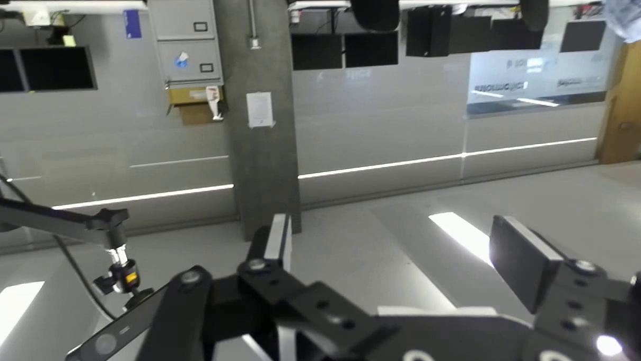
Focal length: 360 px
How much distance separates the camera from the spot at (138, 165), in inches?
Approximately 141.7 inches.
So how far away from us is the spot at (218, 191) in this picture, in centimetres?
Approximately 390.5 centimetres.
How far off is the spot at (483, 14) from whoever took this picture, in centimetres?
Approximately 382.3 centimetres.
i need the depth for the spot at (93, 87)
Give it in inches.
Approximately 117.1 inches.
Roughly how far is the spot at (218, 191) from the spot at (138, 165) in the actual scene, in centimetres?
Approximately 82.7 centimetres.
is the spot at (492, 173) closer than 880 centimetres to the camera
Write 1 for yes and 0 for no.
1
